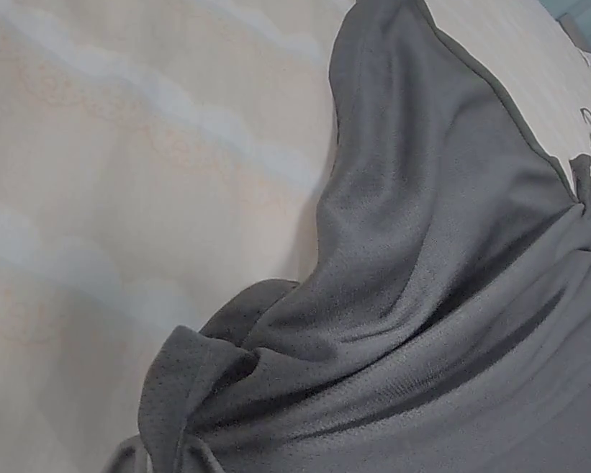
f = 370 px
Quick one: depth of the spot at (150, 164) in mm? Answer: 120 millimeters.
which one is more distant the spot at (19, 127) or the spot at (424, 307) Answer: The spot at (424, 307).
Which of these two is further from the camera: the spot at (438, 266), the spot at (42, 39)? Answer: The spot at (438, 266).
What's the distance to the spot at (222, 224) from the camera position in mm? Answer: 130 millimeters.
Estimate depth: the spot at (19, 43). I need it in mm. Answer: 100 millimeters.
